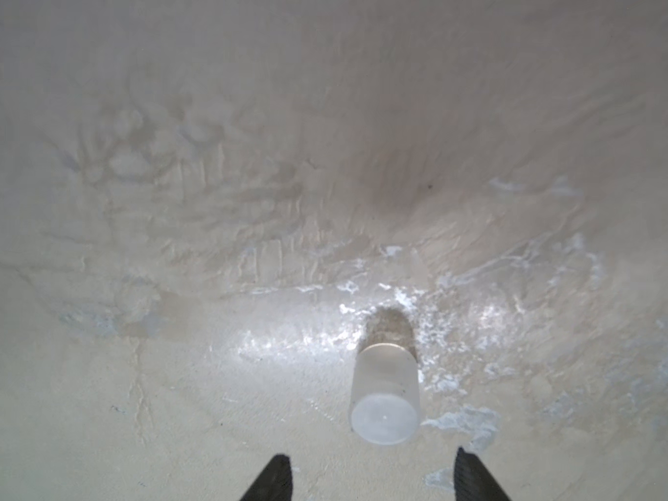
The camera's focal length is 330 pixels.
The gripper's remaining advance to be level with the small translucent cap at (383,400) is 2.4 cm.
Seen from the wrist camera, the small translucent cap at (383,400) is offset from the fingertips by 0.4 cm right.
